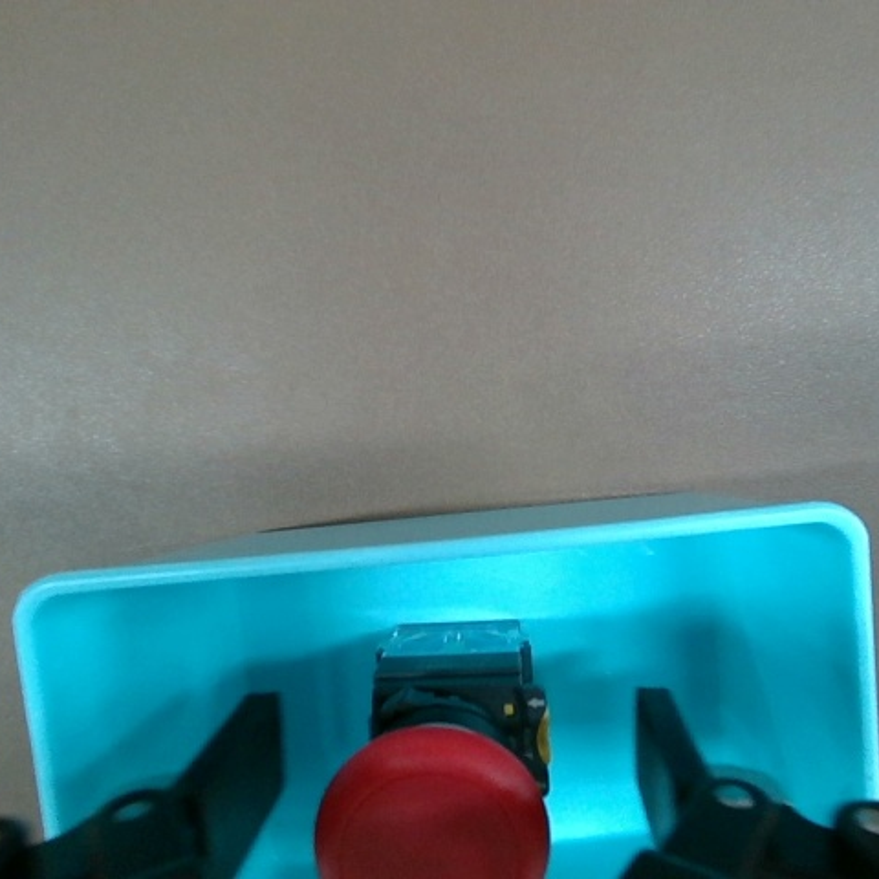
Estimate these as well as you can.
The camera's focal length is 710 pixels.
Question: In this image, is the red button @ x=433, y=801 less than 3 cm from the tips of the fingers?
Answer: no

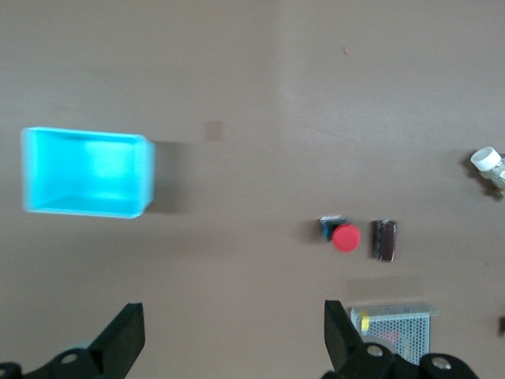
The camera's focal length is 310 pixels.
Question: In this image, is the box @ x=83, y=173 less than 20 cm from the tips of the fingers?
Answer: no

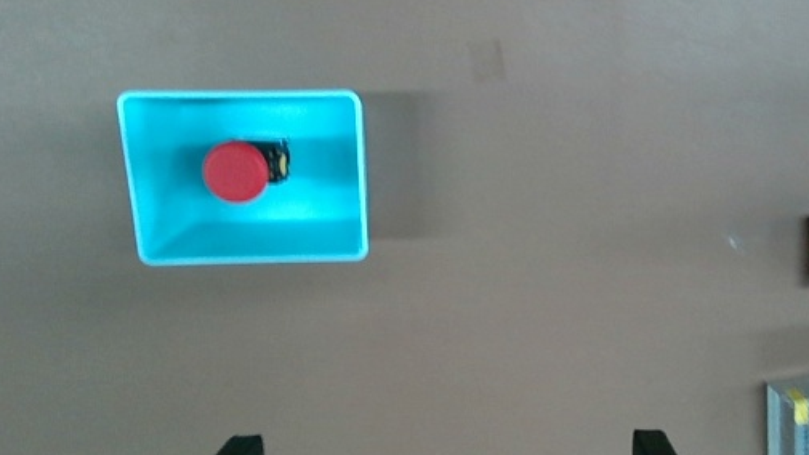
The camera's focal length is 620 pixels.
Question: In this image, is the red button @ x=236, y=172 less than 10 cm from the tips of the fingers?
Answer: no

